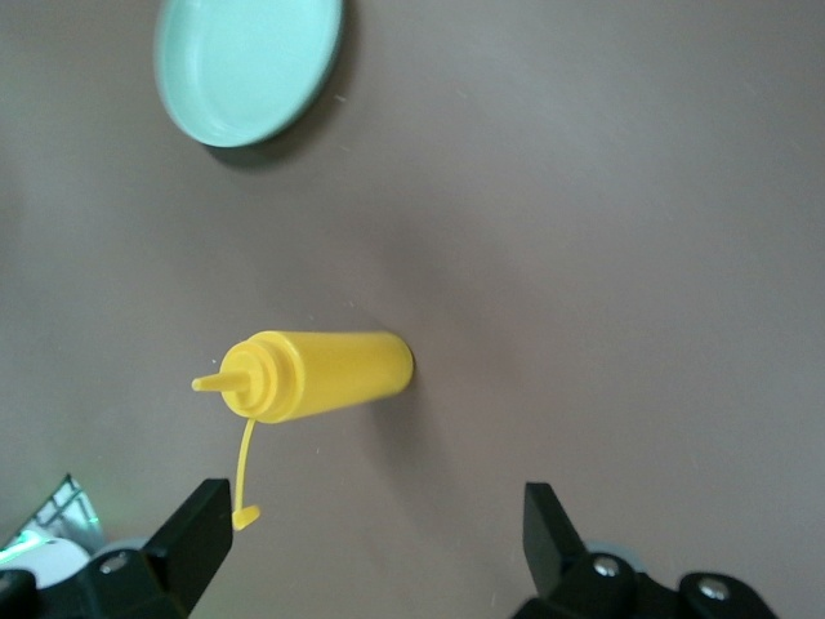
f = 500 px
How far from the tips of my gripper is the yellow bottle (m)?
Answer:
0.099 m from the fingertips.
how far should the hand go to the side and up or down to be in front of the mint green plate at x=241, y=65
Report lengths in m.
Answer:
Move 0.143 m to the left and 0.247 m up to align with the mint green plate.
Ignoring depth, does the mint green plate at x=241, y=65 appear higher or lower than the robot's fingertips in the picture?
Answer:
In the picture, the mint green plate at x=241, y=65 appears higher than the robot's fingertips.
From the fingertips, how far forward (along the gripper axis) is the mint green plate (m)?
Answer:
0.314 m or so.
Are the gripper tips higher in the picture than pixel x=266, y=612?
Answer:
Yes.
